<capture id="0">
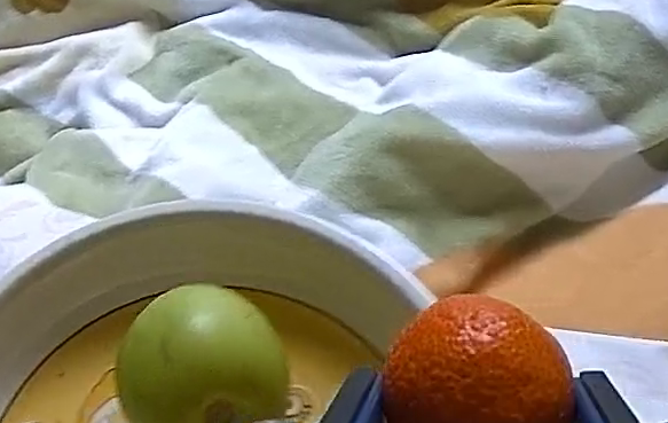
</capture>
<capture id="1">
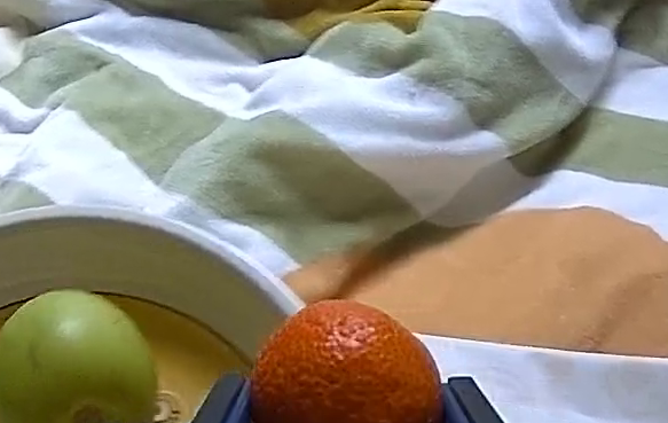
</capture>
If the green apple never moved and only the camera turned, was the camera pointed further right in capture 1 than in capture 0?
yes
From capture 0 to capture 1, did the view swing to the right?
yes
